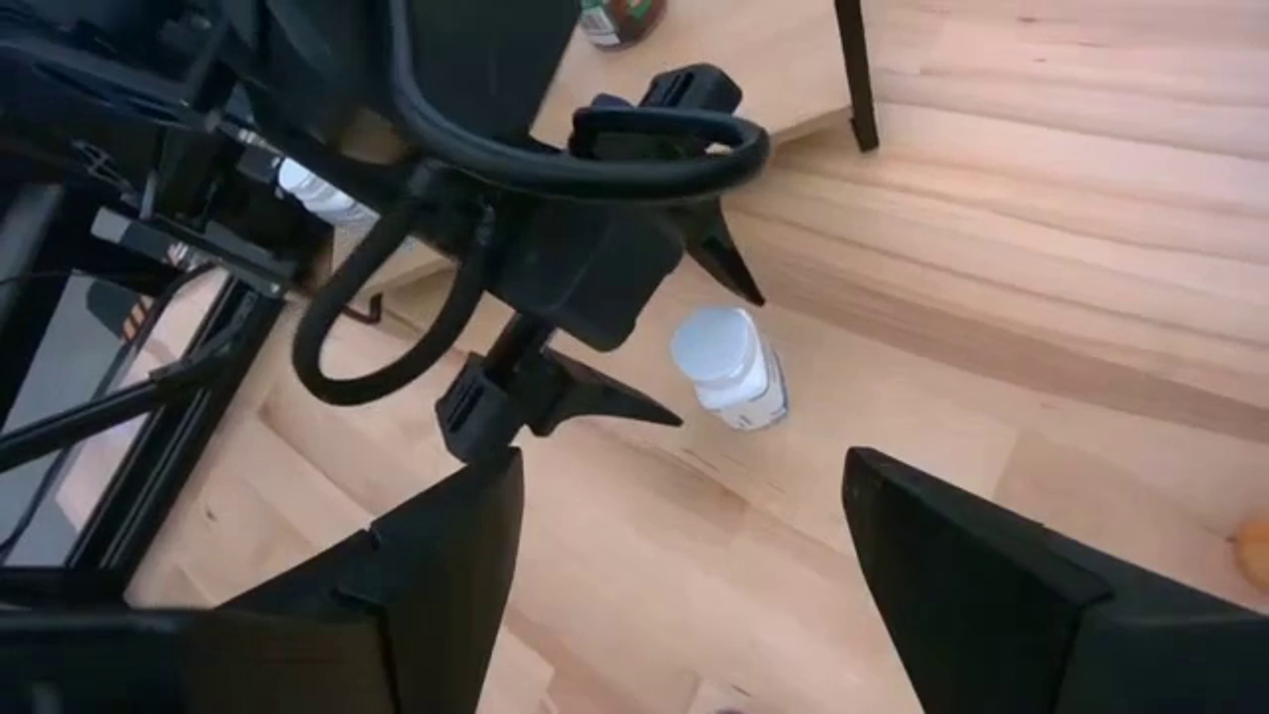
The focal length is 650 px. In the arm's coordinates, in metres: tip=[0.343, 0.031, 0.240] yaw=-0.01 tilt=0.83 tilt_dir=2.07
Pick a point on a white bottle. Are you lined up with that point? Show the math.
White bottle: pixel (732, 367)
Spot straight below the gripper: (890, 550)
Offset right in the image: about -0.049 m
Offset up in the image: about 0.079 m
Image right, in the arm's axes = (cos(yaw), sin(yaw)) = (cos(-0.01), sin(-0.01)) = (1.000, -0.010)
Image up, in the arm's axes = (-sin(yaw), cos(yaw)) = (0.010, 1.000)
Move = offset right * image right + offset up * image up = -0.049 * (1.000, -0.010) + 0.079 * (0.010, 1.000) = (-0.048, 0.079) m
Goal = tip + move = (0.343, 0.031) + (-0.048, 0.079) = (0.295, 0.110) m
Length of the move = sqrt((-0.048)^2 + 0.079^2) = 0.092 m
Lined up (within 0.02 m)? 0.092 >= 0.02, so no
